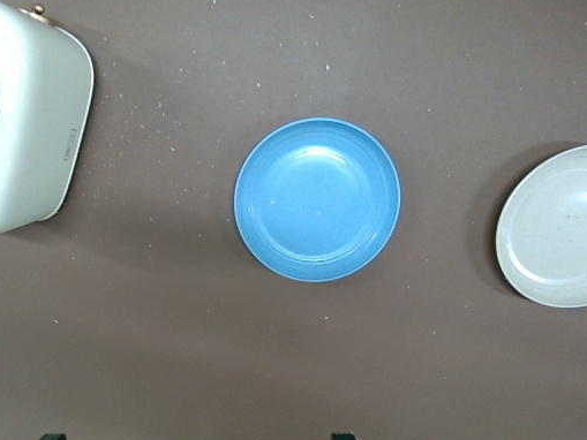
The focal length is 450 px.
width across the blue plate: 19.9 cm
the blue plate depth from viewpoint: 54.9 cm
